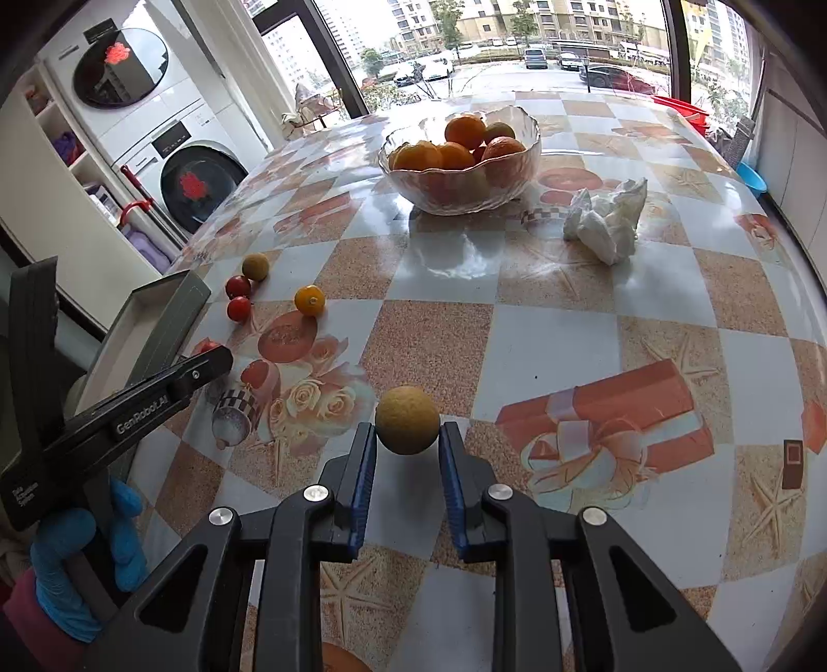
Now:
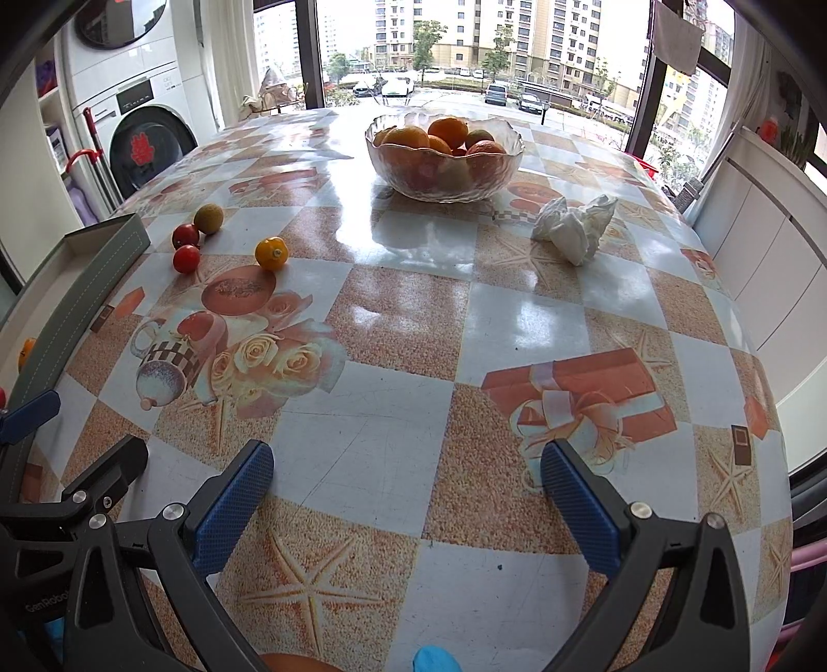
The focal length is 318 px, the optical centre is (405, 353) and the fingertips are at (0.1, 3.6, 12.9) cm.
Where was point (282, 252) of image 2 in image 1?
[318, 299]
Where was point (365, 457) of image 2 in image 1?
[388, 490]
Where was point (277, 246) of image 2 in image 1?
[313, 294]
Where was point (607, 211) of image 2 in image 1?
[638, 195]
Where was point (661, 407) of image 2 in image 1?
[698, 429]
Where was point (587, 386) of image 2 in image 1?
[611, 412]
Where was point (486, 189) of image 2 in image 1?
[507, 193]
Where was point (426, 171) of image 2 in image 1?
[442, 188]
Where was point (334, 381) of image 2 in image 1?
[365, 422]
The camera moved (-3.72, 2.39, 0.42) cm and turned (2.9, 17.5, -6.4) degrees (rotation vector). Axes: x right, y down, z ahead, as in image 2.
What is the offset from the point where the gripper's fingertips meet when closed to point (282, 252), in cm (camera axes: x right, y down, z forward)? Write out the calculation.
In image 1: (318, 299)
Lens distortion: too large to triangulate
Depth ~ 16.8 cm
Right of the camera ~ -7.1 cm
Down from the camera ~ -5.8 cm
From the fingertips = (right, down, depth) - fingertips = (-7.1, -5.8, 16.8) - (0.1, 3.6, 12.9) = (-7.2, -9.4, 3.9) cm
Between the fingers? no
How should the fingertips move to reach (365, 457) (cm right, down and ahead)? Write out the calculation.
In image 1: (388, 490)
Lens distortion: small
With the camera's turn undone = (388, 490) rotated by (-2.9, -17.5, 6.4) degrees = (266, 512)
Shift in x = 266 - 365 = -99 px
Pixels from centre = 266 - 405 = -139 px
Depth = (focal length * move right - pixels from centre * move ahead) / shift = (318 * (-3.72) - (-139) * 0.42) / (-99) = (-1182.96 - (-58.38)) / (-99) = -1124.58 / (-99) = 11.4 cm
Right of the camera ~ -1.5 cm
Down from the camera ~ 3.9 cm
From the fingertips = (right, down, depth) - fingertips = (-1.5, 3.9, 11.4) - (0.1, 3.6, 12.9) = (-1.6, 0.3, -1.5) cm
Between the fingers? yes
